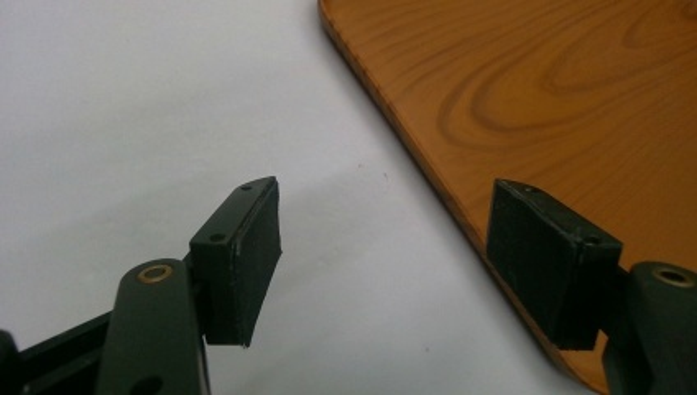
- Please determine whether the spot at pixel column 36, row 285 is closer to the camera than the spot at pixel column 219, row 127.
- Yes.
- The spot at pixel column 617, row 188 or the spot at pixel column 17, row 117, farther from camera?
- The spot at pixel column 617, row 188.
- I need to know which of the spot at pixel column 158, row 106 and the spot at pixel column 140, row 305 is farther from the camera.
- The spot at pixel column 158, row 106.
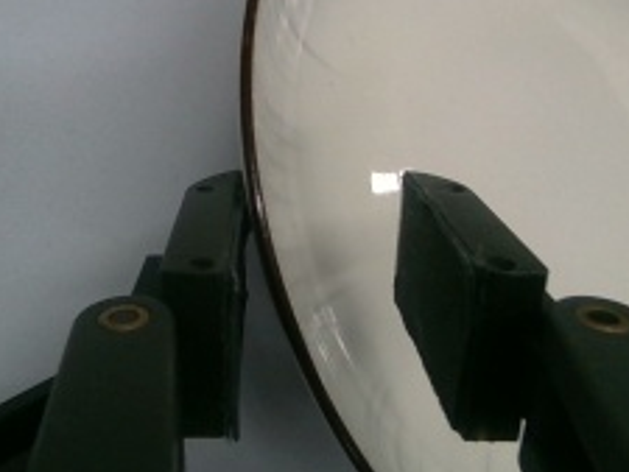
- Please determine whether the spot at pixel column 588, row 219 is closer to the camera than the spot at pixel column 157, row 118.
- No.
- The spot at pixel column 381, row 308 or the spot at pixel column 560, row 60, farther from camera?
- The spot at pixel column 560, row 60.
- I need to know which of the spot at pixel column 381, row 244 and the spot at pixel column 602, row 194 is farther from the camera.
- The spot at pixel column 602, row 194.
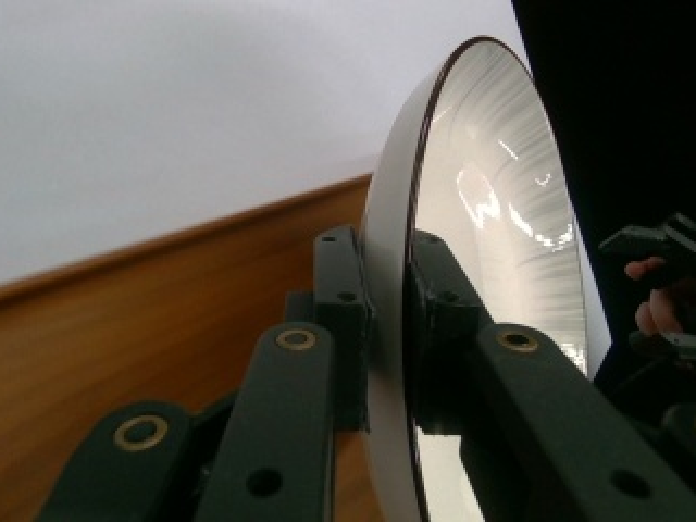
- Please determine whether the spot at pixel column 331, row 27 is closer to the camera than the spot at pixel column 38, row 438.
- No.
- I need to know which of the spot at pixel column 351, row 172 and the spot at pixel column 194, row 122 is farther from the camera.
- The spot at pixel column 351, row 172.
